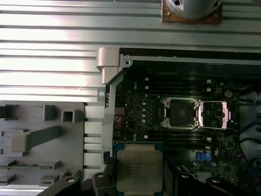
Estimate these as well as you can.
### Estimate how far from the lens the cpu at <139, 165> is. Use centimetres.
14.8 centimetres, roughly.

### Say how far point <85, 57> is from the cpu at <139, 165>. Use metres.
It comes to 0.347 metres.

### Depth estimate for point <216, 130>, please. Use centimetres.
Approximately 38.8 centimetres.

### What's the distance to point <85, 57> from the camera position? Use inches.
Its depth is about 16.7 inches.

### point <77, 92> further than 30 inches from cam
No.

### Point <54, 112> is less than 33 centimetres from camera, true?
No.

